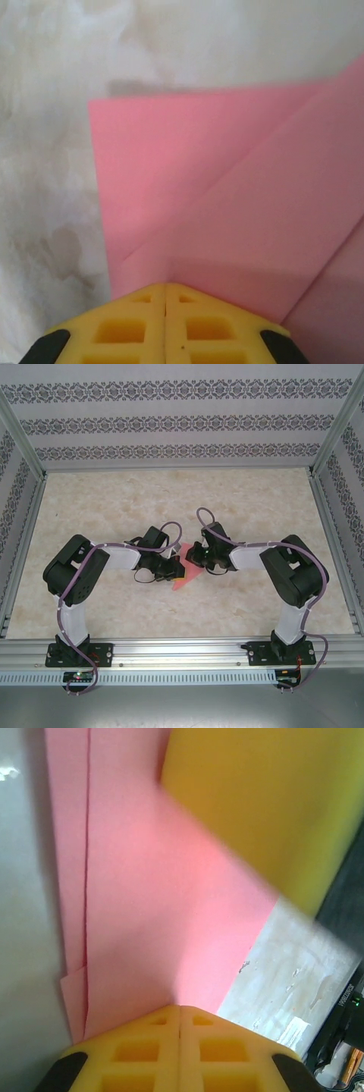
Say whether the paper near <241, 205> is left of the gripper. Yes or no?
No
Where is the paper near <241, 205> vertically relative to where my hand is pointing, in the wrist camera image?
4cm up relative to the gripper axis.
